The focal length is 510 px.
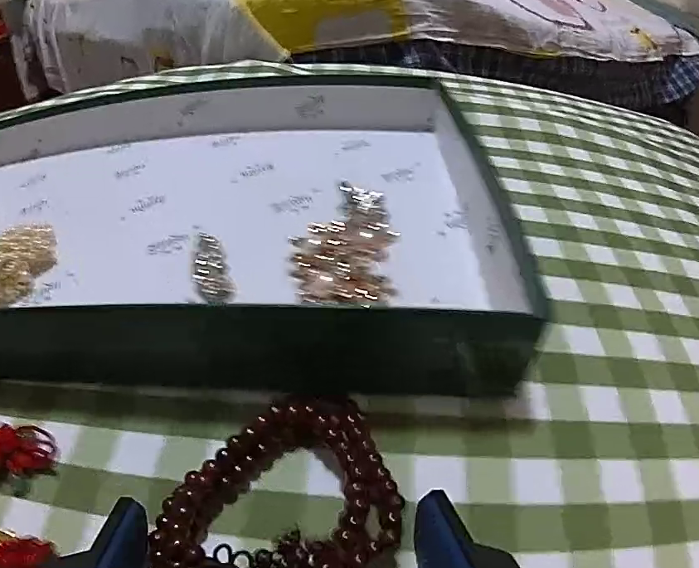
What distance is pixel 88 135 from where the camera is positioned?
30.0 cm

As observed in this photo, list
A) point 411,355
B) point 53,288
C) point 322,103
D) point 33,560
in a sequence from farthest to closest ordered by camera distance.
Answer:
1. point 322,103
2. point 53,288
3. point 411,355
4. point 33,560

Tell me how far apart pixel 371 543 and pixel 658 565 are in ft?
0.276

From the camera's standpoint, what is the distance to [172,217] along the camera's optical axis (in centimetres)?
22.5

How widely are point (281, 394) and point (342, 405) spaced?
22mm

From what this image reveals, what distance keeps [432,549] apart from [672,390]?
0.118 meters

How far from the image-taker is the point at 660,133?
43.4cm

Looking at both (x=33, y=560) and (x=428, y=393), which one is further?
(x=428, y=393)

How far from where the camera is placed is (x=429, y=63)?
624 millimetres

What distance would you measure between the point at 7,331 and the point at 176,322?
58mm

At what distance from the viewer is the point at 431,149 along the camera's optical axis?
0.925 feet

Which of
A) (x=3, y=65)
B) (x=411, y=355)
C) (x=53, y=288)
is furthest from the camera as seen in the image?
(x=3, y=65)

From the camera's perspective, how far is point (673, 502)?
12.0 cm

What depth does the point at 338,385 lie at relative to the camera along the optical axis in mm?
147

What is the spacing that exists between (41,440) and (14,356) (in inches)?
1.34

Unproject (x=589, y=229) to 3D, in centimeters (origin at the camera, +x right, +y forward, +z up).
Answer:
(11.9, 23.1, 3.1)

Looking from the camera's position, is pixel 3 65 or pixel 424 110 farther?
pixel 3 65

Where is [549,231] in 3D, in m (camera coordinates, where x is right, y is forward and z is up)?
(0.094, 0.225, 0.027)

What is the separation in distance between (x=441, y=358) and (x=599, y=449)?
0.058 metres

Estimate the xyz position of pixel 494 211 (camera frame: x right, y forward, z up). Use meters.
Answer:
(0.054, 0.183, 0.028)

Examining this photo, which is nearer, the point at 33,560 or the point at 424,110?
the point at 33,560

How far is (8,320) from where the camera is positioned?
5.03 inches

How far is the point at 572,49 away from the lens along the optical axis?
0.799m
